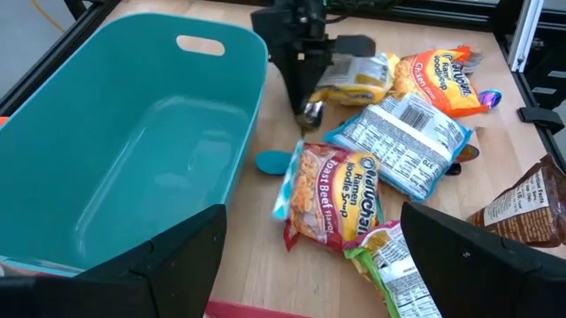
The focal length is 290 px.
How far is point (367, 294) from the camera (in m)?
0.282
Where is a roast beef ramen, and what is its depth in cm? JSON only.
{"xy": [329, 196], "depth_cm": 29.2}
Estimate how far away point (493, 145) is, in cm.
39.0
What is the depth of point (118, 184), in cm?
33.5
